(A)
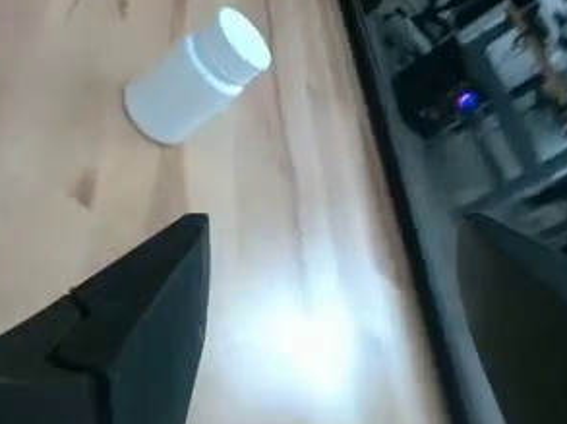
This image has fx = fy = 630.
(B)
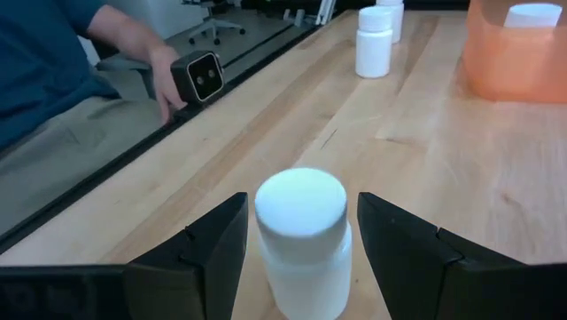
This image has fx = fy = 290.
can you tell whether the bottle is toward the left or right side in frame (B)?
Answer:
Right
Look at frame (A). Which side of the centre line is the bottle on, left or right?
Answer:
Left
